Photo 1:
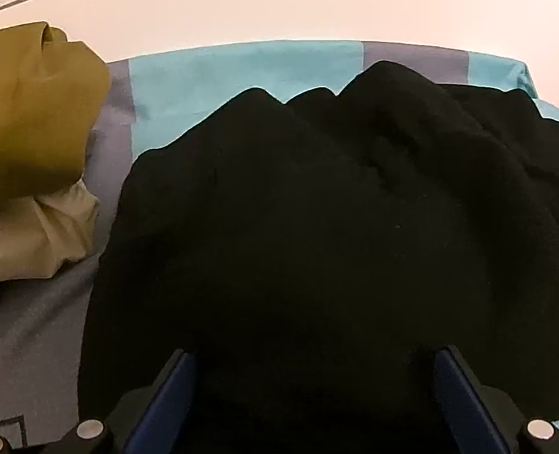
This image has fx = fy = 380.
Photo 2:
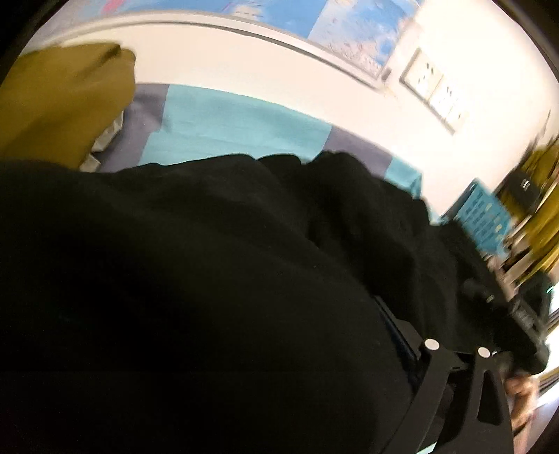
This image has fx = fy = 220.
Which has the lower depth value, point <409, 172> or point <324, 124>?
point <324, 124>
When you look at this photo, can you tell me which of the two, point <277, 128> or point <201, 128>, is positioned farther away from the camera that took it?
point <277, 128>
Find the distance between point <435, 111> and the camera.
292 mm
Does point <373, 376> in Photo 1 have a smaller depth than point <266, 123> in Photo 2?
yes
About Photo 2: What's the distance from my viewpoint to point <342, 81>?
246 mm
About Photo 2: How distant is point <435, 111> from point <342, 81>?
227 mm
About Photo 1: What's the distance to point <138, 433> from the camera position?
69 mm
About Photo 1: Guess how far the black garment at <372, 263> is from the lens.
120 mm
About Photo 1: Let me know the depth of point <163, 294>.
118 mm
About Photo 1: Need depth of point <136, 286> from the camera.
123 mm
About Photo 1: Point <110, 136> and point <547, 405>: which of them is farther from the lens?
point <110, 136>
